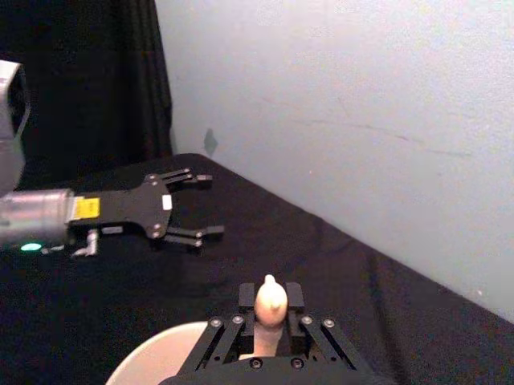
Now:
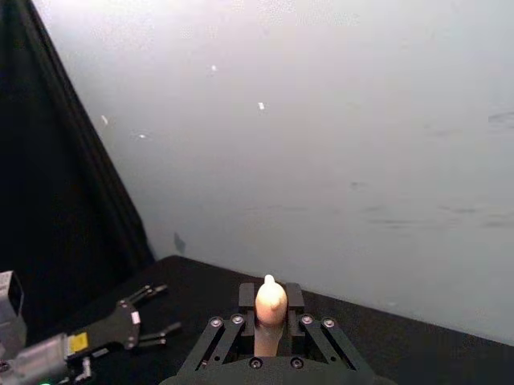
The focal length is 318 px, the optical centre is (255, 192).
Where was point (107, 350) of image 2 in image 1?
[121, 230]
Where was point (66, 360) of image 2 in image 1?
[67, 224]
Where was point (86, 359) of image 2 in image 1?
[93, 232]
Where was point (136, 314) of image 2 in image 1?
[167, 198]
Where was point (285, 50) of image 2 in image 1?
out of view
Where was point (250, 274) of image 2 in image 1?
[288, 202]
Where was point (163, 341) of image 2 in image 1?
[198, 243]
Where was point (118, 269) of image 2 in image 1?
[132, 148]
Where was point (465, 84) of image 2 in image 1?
out of view
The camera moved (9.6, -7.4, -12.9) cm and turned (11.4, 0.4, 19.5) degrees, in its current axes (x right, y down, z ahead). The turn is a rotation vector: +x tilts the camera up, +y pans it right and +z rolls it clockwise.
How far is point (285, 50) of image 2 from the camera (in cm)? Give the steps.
Same point in image 1: out of view, so can't triangulate
Depth by eye ≈ 42.9 cm
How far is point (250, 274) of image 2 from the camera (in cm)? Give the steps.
Same point in image 1: (288, 202)
Lens distortion: small
Corrected for the turn = (288, 202) rotated by (-11.4, -0.4, -19.5) degrees = (299, 254)
Parallax in x = 299 − 250 = 49 px
Pixels from centre = 299 − 255 = 44 px
Depth = (focal length × move right − pixels from centre × move ahead) / parallax = (318 × 9.6 − 44 × (-12.9)) / 49 = (3052.8 − (-567.6)) / 49 = 3620.4 / 49 = 73.9 cm
